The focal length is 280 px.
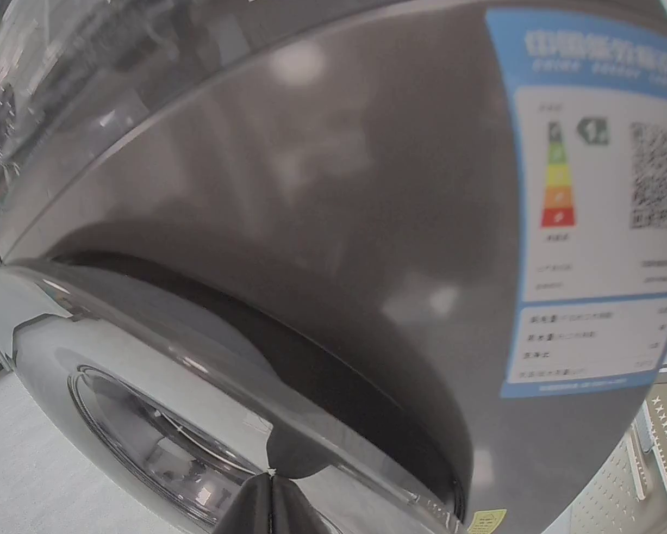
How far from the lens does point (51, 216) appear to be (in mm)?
93

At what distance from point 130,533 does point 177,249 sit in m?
0.91

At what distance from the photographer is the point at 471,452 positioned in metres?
0.10

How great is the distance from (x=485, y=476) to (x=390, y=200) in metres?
0.12

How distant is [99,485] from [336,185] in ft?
3.82

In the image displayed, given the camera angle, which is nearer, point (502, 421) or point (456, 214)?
point (456, 214)

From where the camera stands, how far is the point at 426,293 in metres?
0.08

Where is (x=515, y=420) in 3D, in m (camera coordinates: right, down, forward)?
(0.068, 0.050, 0.086)

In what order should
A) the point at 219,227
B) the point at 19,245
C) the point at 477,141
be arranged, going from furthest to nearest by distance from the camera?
the point at 19,245
the point at 219,227
the point at 477,141

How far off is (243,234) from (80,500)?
1167 millimetres

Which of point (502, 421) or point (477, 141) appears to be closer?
point (477, 141)

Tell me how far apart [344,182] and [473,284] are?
4.1cm

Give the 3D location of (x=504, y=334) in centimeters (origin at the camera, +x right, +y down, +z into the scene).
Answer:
(4.9, 1.7, 7.6)

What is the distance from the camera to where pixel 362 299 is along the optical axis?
0.268 feet

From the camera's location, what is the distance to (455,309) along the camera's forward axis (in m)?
0.08

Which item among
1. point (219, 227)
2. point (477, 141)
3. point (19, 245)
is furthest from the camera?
point (19, 245)

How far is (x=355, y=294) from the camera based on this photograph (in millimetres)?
81

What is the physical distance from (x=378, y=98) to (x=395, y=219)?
0.092 ft

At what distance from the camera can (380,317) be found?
0.272ft

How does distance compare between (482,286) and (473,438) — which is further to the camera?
(473,438)

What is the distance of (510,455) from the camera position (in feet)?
0.31

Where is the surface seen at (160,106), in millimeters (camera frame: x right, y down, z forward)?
(-46, -49, 68)

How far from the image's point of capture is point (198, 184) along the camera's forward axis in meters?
0.08
